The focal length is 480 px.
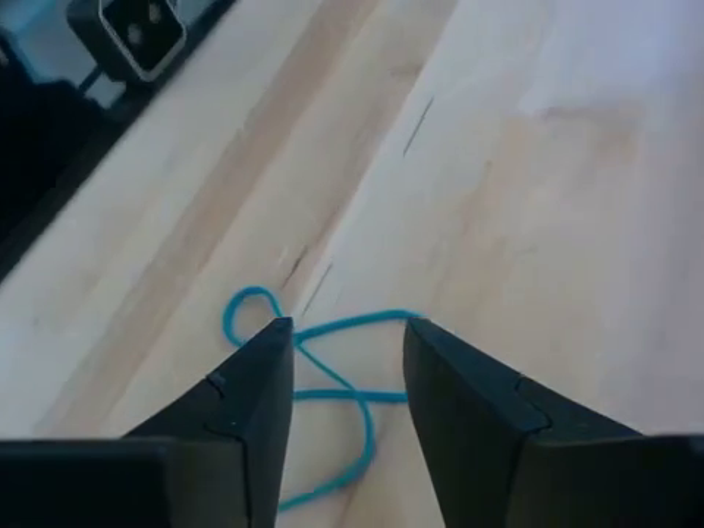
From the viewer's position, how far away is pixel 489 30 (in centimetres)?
22.8

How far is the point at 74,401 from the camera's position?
0.167m

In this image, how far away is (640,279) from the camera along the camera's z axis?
15.1 cm

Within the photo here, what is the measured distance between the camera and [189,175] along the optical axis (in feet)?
0.717

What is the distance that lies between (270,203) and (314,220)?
0.91 inches

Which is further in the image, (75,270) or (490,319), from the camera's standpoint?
(75,270)

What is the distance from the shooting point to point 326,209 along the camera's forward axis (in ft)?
0.626

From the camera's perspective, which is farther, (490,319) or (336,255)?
(336,255)

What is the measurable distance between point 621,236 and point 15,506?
0.560ft

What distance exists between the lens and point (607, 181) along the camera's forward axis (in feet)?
0.563

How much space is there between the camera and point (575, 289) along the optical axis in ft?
0.505

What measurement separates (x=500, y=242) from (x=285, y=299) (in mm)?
78

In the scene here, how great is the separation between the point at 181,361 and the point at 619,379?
0.454 ft

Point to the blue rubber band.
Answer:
(355, 393)

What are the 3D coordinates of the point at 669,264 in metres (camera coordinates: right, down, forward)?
(0.095, 0.000, 0.152)

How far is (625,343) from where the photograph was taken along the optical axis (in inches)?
5.61

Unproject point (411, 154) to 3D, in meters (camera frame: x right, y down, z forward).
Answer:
(0.024, -0.044, 0.197)

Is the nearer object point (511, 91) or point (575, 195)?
point (575, 195)
